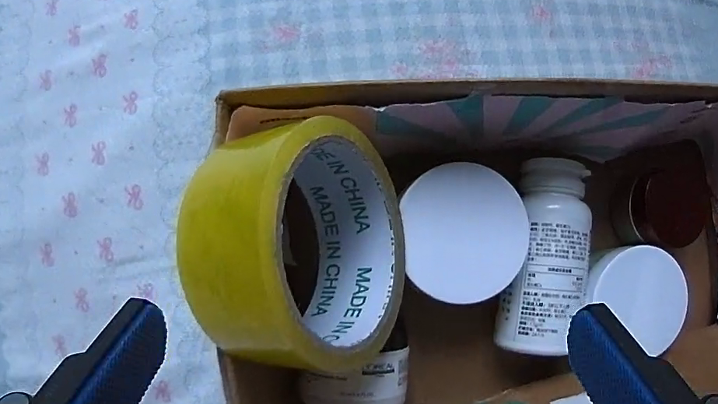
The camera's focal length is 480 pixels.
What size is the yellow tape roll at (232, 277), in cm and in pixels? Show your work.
Physical size: about 8.1 cm
Edge pixels: (289, 124), (289, 366)
Apparent size = 366 - 124 = 242 px
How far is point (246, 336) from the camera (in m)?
0.148
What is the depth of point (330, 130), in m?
0.174
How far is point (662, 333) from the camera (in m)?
0.225
